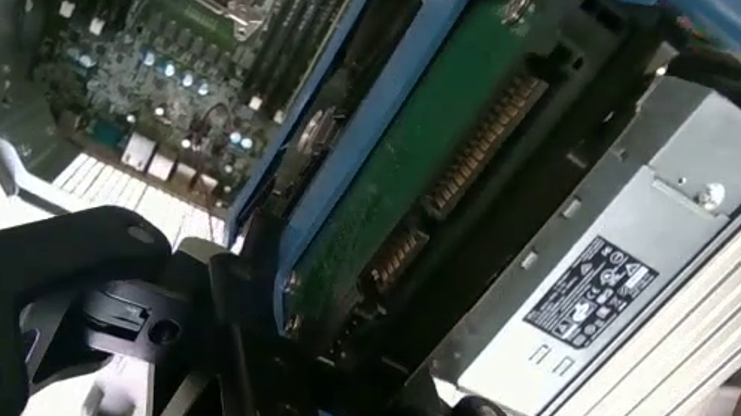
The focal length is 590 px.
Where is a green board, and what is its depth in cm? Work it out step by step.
Location: (480, 55)
Edge pixels: (298, 314), (503, 25)
Span in the image = √((503 − 298)² + (314 − 25)²) = 354 px
Real span ≈ 6.2 cm
Depth = focal length × real span / span in the image = 590 × 6.2 / 354 = 10.3 cm
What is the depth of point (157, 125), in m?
0.441
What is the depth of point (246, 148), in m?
0.450
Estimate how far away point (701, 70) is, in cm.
36.3
